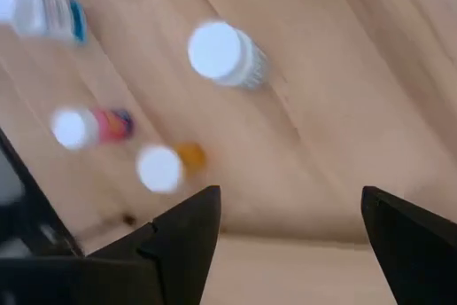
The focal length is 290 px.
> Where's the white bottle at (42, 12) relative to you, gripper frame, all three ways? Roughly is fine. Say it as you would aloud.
Twenty-four centimetres left; eight centimetres up; twenty-two centimetres forward
